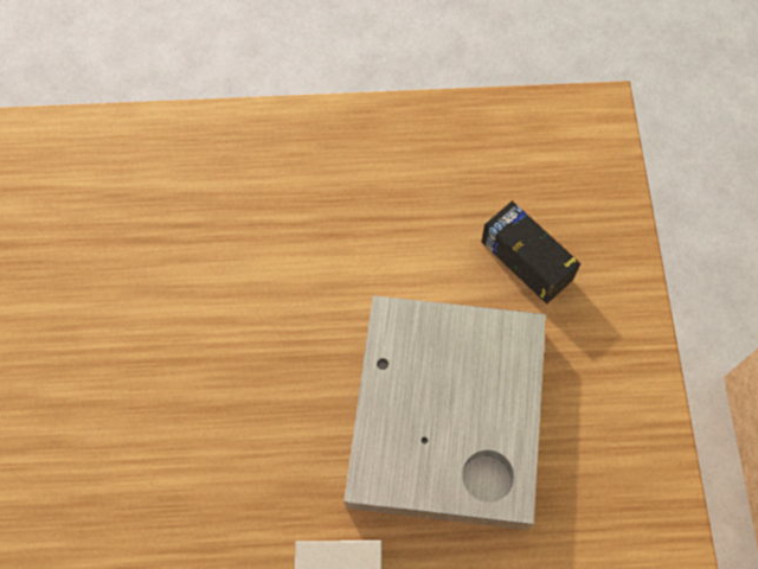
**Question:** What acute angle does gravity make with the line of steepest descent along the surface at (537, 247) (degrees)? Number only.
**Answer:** 90

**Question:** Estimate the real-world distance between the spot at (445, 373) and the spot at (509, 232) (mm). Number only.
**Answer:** 102

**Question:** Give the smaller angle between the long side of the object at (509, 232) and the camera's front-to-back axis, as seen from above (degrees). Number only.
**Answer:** 38

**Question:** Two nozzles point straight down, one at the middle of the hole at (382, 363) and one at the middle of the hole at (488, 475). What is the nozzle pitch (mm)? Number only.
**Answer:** 91

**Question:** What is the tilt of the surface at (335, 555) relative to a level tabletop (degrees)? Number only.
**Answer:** 0

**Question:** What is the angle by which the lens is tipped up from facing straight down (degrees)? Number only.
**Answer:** 23

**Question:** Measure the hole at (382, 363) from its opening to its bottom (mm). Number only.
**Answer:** 10

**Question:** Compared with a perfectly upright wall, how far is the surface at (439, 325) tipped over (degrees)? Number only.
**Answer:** 90

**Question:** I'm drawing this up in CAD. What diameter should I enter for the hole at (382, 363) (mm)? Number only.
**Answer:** 8

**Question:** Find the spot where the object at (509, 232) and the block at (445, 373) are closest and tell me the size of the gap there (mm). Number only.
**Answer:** 16

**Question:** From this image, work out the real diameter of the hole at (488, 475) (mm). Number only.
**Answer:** 30

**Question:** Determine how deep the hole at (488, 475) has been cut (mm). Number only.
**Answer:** 18

